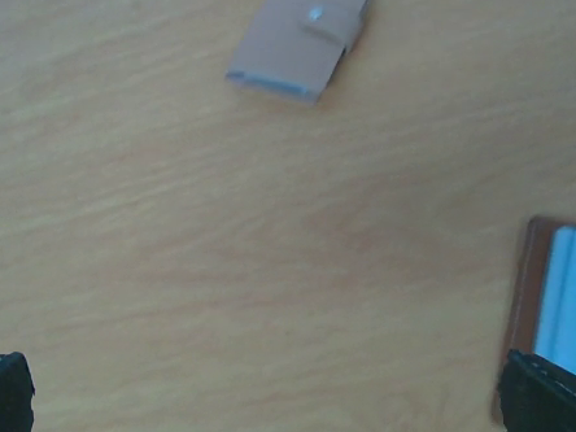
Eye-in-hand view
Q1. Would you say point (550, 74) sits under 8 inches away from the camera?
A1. no

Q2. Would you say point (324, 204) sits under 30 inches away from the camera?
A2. yes

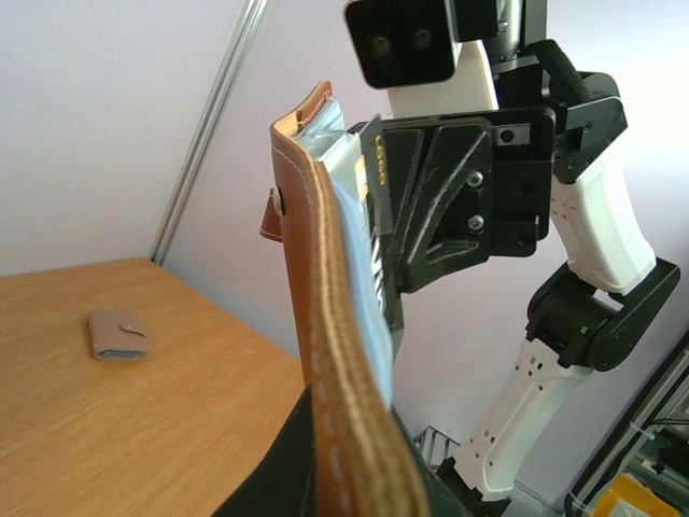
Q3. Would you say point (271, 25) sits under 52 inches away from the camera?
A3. yes

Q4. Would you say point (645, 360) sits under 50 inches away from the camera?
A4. yes

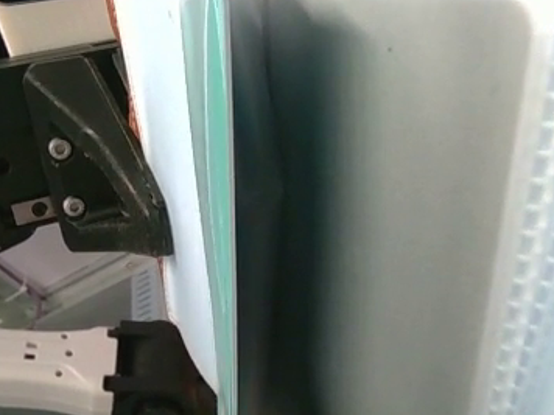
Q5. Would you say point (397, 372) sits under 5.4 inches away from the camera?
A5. yes

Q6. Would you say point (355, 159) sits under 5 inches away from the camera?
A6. yes

